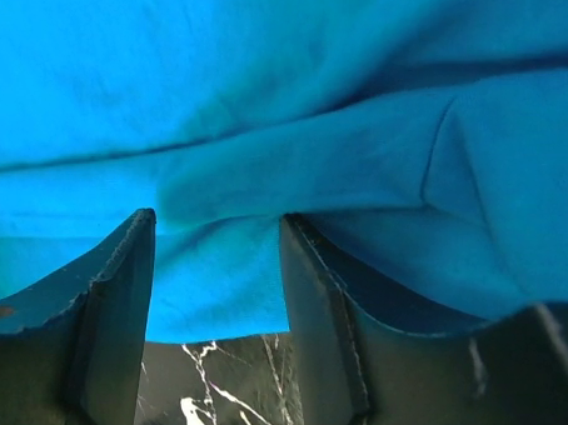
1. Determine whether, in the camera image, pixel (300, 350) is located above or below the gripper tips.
Below
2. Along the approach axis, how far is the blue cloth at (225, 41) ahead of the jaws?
1.3 in
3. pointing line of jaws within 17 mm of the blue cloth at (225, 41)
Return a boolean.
False
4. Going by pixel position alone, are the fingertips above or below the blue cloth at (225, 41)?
Below
